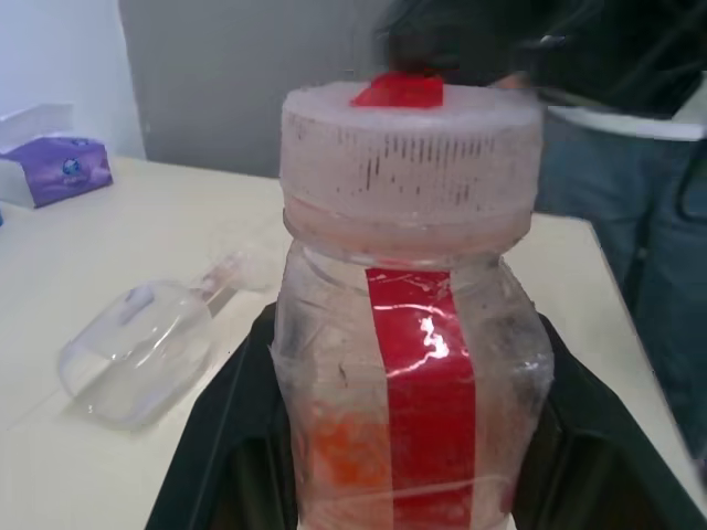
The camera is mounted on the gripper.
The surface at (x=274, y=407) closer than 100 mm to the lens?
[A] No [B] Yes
B
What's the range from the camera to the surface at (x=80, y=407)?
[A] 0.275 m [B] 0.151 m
A
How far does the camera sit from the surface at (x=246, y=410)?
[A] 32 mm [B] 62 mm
B
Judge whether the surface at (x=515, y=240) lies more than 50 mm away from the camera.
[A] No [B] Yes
B
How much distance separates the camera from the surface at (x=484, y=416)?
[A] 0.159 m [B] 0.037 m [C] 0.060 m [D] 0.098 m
C
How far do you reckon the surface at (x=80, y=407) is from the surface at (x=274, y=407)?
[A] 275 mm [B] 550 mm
A
